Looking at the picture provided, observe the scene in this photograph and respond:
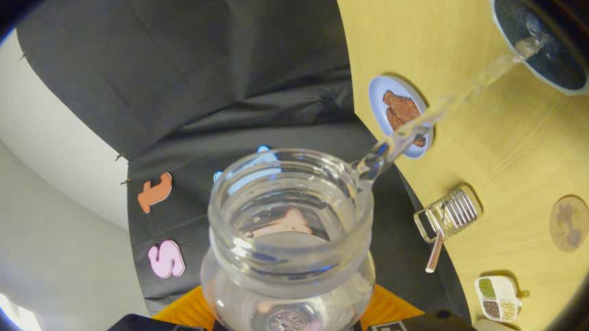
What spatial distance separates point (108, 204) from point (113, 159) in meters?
0.948

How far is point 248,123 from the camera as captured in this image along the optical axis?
41.98 inches

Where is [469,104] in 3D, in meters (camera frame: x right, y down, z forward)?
(0.256, -0.111, 0.244)

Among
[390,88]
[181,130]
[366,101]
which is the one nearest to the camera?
[390,88]

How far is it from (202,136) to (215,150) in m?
0.173

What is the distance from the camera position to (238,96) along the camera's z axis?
1.099 meters

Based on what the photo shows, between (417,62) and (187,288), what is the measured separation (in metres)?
1.113

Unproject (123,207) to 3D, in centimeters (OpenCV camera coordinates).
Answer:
(-189.6, 47.6, 192.3)

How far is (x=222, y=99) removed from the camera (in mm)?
1108

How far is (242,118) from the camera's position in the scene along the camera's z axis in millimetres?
1076

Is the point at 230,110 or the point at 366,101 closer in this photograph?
the point at 366,101

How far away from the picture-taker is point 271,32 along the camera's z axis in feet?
2.760

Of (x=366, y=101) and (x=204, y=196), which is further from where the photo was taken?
(x=204, y=196)

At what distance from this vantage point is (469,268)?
1.110 feet

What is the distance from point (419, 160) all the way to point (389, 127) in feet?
0.390

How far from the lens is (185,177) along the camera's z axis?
106.3 centimetres

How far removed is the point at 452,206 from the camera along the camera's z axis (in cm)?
30.8
